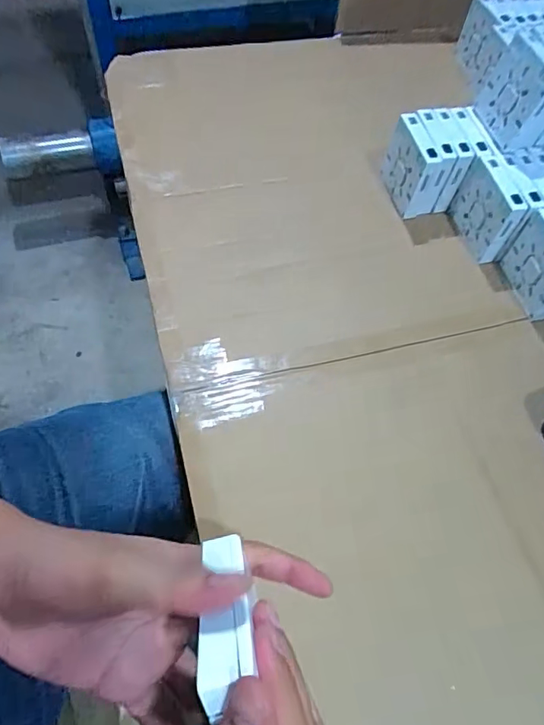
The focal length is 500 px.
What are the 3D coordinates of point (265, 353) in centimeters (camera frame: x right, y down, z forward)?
(-0.7, -1.0, 51.7)

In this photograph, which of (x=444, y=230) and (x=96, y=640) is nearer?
(x=96, y=640)

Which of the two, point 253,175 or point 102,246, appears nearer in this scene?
point 253,175

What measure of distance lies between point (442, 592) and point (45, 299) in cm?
132.2

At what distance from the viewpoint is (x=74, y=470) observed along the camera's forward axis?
17.10 inches

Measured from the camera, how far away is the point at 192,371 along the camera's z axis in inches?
19.59

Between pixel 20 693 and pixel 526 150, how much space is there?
676 millimetres

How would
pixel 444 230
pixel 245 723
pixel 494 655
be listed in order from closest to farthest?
pixel 245 723 < pixel 494 655 < pixel 444 230

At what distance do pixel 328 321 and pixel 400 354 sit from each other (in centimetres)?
8.3

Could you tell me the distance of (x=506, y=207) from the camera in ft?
1.76

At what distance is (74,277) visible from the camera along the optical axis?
147.8 centimetres

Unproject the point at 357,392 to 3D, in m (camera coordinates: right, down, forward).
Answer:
(0.085, 0.030, 0.498)

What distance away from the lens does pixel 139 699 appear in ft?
0.83

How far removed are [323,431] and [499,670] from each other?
249mm

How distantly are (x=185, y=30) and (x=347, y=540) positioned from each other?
5.373 ft

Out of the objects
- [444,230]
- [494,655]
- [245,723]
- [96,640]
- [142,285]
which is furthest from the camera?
[142,285]

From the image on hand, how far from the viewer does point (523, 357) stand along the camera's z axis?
1.737 ft

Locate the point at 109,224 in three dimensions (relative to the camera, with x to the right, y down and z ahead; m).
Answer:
(-0.508, -0.430, 1.557)

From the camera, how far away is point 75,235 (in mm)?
1542

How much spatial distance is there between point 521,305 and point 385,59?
48.4 centimetres

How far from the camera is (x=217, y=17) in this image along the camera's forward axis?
146.3 cm

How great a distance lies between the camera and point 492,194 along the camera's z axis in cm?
55.0

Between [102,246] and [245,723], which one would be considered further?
[102,246]
